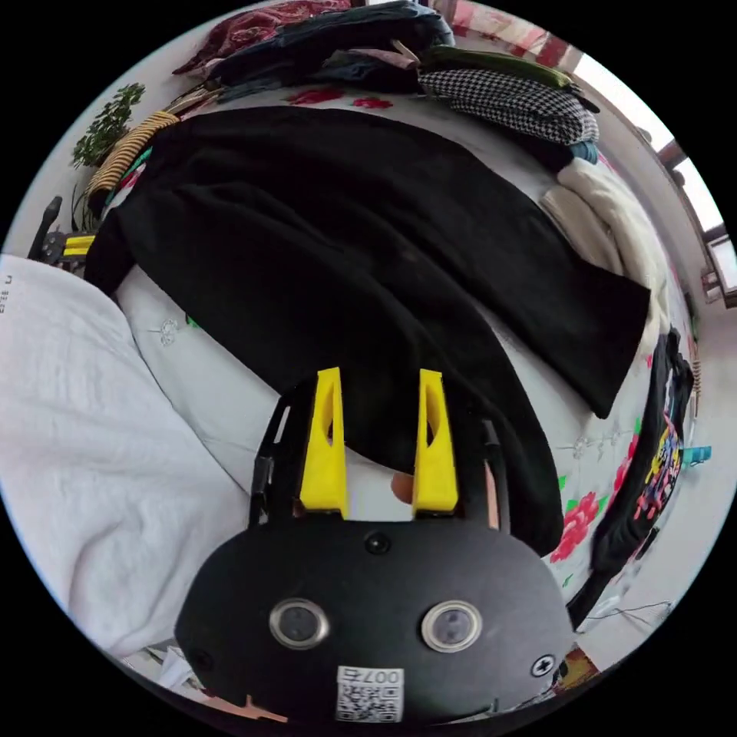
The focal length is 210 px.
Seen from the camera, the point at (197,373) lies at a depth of 18.0 centimeters.
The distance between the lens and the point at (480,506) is 5.5 centimeters.
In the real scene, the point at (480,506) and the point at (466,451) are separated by 2.2 centimeters, point to point.
